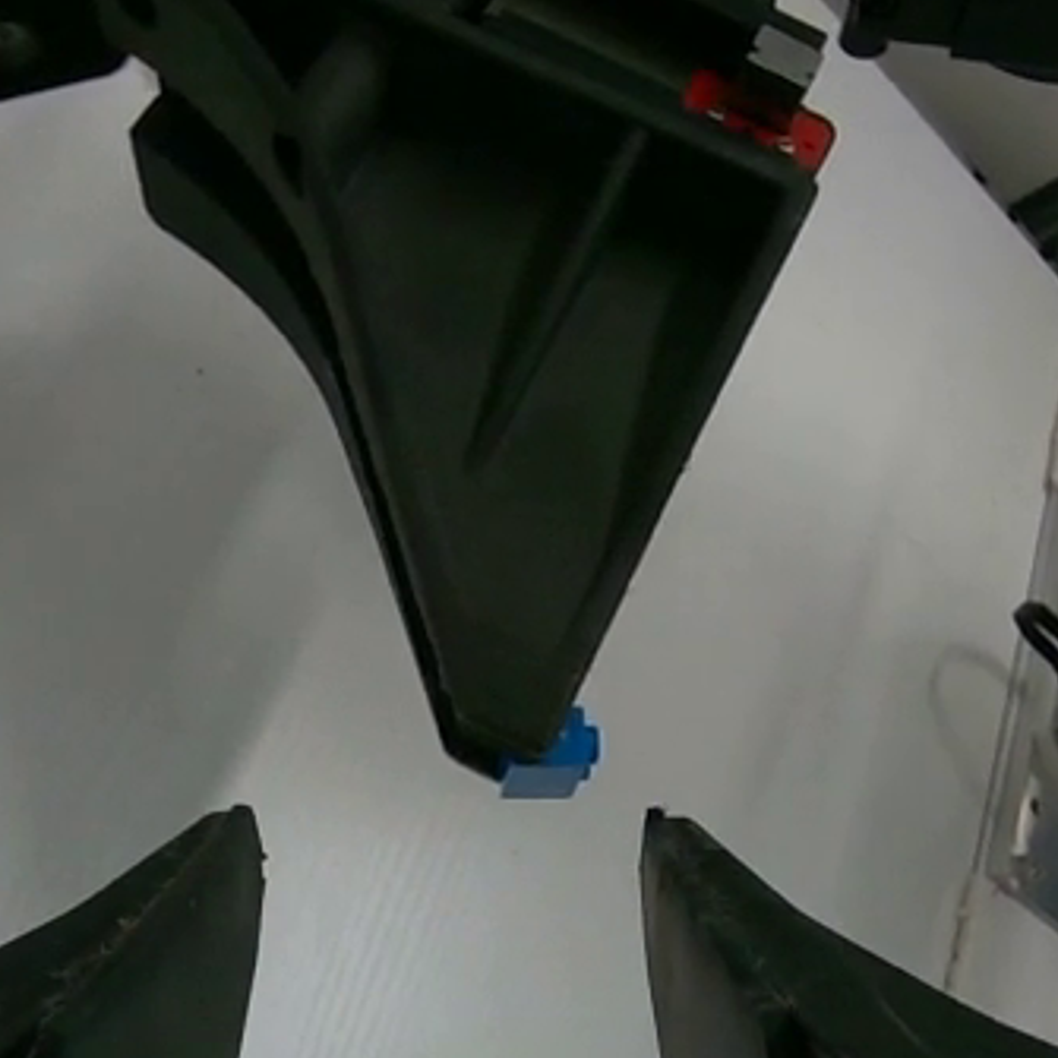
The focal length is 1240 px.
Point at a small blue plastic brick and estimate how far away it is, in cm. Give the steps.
Pixel: (563, 769)
Edge pixels: (518, 797), (599, 731)
Apparent span = sqrt((599 - 518)^2 + (797 - 731)^2) = 104 px
Real span ≈ 1.4 cm
Depth = focal length * real span / apparent span = 1240 * 1.4 / 104 = 16.7 cm
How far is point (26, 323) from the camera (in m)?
0.309
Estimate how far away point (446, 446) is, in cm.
15.5
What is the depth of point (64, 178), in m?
0.322
